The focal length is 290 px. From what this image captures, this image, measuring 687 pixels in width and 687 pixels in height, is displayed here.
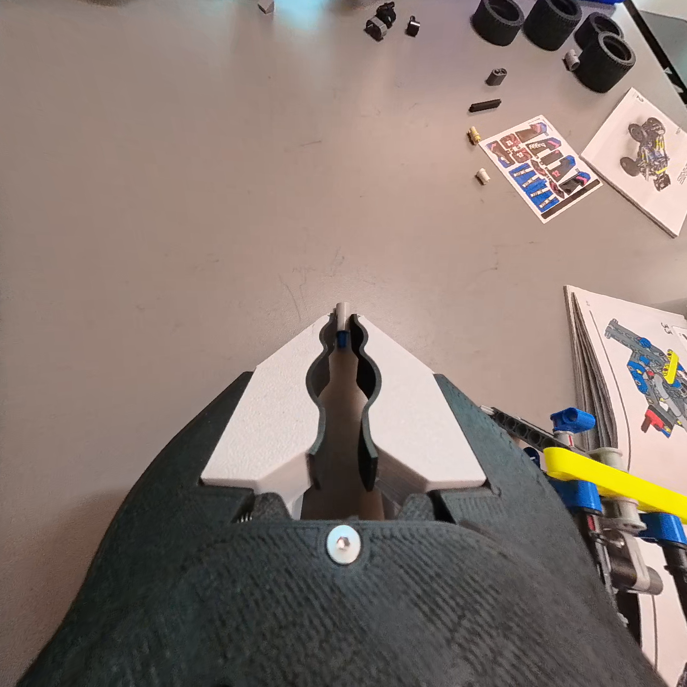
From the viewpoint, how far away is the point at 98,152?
153 mm

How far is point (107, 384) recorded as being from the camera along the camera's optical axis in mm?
125

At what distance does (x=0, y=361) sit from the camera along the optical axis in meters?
0.119

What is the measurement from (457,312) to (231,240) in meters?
0.136

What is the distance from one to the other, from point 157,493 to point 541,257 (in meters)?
0.245

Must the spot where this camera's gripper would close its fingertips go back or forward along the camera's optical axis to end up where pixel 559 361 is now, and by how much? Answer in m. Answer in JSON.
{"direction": "forward", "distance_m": 0.028}

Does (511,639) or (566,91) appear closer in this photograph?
(511,639)

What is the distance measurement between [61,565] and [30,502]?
0.026m

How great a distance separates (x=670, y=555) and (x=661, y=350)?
155 millimetres

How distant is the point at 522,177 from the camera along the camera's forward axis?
0.220 meters

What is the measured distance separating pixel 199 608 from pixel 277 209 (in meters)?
0.171

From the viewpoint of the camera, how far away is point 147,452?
122 mm

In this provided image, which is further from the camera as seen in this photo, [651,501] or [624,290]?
[624,290]

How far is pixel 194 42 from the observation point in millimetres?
186

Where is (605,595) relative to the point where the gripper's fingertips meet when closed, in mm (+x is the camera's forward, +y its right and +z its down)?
(-106, 43, 56)

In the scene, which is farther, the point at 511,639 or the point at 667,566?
the point at 667,566

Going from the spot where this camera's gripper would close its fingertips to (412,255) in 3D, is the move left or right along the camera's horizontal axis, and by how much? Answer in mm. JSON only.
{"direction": "right", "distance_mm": 43}

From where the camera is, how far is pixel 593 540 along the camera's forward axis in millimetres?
84

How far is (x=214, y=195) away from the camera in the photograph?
161 millimetres

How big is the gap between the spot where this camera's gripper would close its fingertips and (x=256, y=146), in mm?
121

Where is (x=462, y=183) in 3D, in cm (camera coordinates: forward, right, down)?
(20.5, 8.4, -11.4)

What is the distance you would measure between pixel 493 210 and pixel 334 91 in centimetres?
13.9

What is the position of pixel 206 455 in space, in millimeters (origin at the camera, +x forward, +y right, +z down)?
(68, -33, 27)

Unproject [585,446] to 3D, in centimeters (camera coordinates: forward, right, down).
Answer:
(16.7, 14.0, 6.0)

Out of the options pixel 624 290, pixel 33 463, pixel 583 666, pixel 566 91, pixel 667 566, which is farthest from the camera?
pixel 566 91

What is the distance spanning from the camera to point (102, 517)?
112 millimetres

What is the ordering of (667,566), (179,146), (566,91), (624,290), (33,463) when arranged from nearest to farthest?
(667,566), (33,463), (179,146), (624,290), (566,91)
